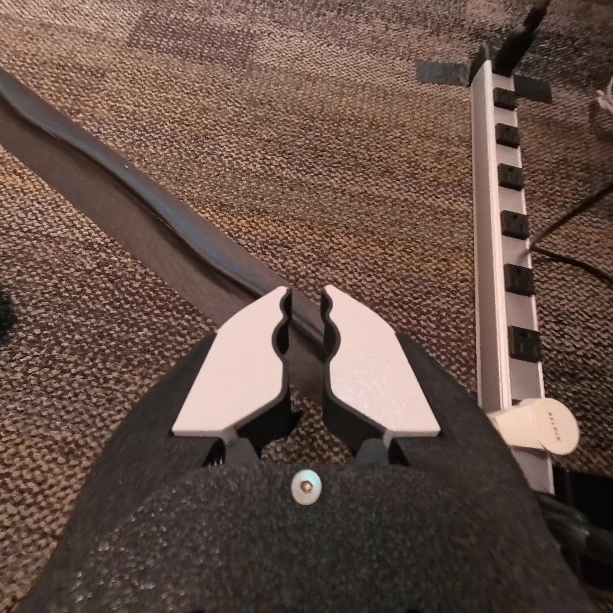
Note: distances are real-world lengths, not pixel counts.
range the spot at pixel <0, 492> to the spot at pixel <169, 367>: 0.151 metres
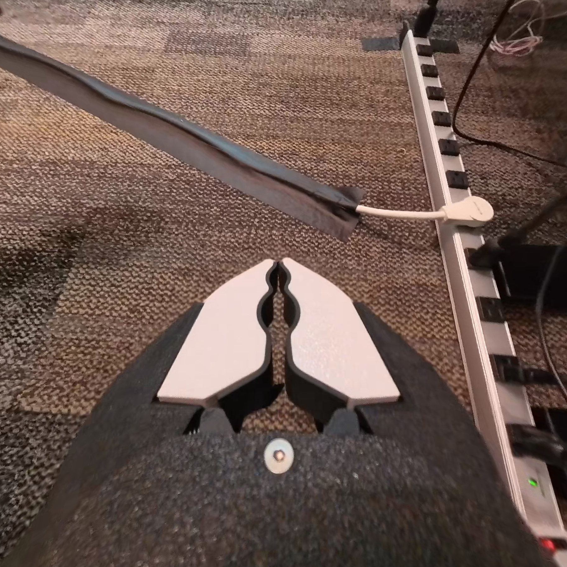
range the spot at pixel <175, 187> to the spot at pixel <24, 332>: 0.269 metres
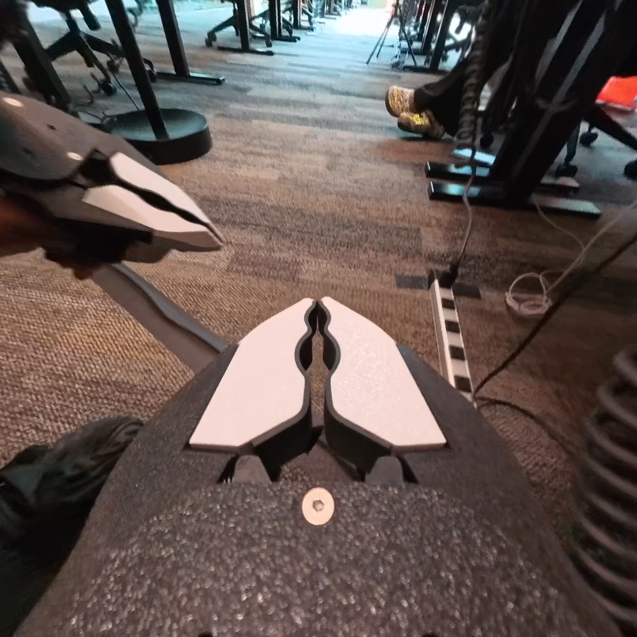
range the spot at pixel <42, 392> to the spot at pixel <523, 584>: 0.642 metres
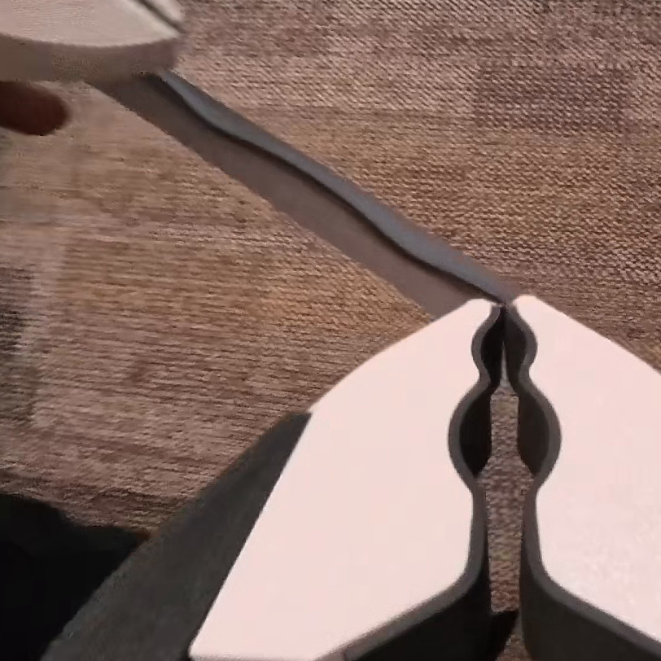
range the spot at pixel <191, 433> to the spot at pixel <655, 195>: 0.601 metres
